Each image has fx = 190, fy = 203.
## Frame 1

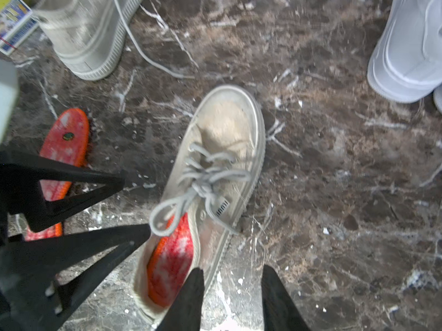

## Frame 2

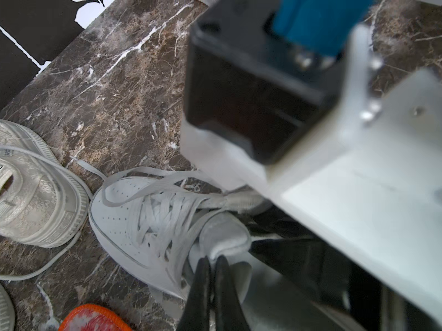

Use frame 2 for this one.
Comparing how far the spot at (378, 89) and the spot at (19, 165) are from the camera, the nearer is the spot at (19, 165).
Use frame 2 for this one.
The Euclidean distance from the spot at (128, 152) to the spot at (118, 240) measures 5.1 inches.
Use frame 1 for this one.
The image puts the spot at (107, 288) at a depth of 9.5 inches.
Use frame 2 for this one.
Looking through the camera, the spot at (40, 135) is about 11.3 inches away.
